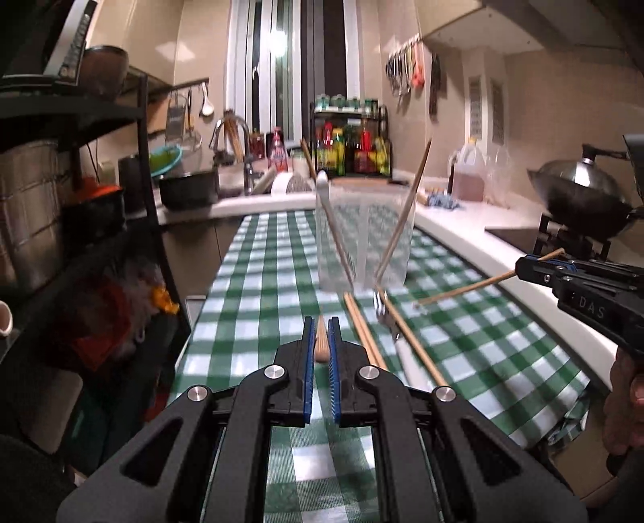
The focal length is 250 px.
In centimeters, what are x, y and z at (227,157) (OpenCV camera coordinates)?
(-45.1, -49.1, 103.5)

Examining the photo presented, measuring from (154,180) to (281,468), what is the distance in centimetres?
126.8

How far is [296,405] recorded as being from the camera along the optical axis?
2.59 inches

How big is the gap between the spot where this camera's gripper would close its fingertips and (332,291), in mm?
245

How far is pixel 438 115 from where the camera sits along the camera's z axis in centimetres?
81.2

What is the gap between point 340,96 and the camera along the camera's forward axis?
1.034m

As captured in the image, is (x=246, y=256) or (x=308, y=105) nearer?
(x=246, y=256)

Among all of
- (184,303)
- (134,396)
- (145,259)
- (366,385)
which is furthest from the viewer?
(184,303)

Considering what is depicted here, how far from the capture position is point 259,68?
3.558ft

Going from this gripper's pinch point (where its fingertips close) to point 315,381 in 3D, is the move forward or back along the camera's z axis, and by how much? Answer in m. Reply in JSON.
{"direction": "forward", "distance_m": 0.098}

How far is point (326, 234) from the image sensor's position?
342 millimetres

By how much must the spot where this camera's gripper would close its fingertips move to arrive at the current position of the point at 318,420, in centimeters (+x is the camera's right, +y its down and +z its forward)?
(-0.3, 10.6, 5.6)

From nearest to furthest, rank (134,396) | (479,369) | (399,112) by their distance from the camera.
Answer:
(479,369) < (134,396) < (399,112)

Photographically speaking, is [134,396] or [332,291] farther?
[134,396]

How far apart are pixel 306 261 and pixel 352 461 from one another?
36.6 cm

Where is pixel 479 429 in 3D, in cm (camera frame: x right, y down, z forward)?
(4.2, 4.5, 4.5)

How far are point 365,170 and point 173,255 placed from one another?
3.139 feet

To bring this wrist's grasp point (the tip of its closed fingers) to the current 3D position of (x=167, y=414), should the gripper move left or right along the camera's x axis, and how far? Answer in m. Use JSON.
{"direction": "left", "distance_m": 0.044}

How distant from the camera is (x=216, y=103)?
1.048 metres

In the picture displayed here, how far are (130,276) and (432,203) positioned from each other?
41.09 inches

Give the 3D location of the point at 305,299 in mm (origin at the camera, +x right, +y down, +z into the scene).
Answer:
(-25, 55, 362)

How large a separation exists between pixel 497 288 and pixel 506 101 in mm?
926

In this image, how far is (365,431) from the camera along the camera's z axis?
17.4cm

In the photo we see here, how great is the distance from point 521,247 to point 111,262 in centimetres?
98.0

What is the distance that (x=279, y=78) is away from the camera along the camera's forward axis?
3.707 feet

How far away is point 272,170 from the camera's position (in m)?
0.967

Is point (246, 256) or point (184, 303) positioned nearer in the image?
point (246, 256)
